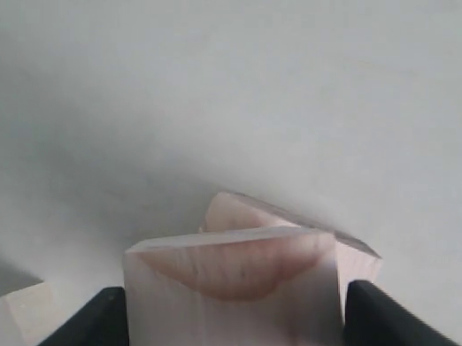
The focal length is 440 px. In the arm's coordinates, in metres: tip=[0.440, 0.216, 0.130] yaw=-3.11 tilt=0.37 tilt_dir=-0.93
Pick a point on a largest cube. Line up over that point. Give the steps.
Largest cube: pixel (234, 332)
Spot straight below the gripper: (234, 317)
Offset right in the picture ≈ 0.002 m
Offset up in the picture ≈ -0.001 m
Picture right, in the arm's axes = (cos(yaw), sin(yaw)) = (cos(-3.11), sin(-3.11)) = (-1.000, -0.032)
Picture up, in the arm's axes = (-sin(yaw), cos(yaw)) = (0.032, -1.000)
Move = offset right · picture right + offset up · picture up = 0.002 · (-1.000, -0.032) + (-0.001) · (0.032, -1.000) = (-0.002, 0.001) m
Target = tip + move = (0.440, 0.216) + (-0.002, 0.001) = (0.438, 0.217) m
Length of the move = √((-0.002)² + 0.001²) = 0.002 m
Already lined up (within 0.02 m)? 0.002 < 0.02, so yes
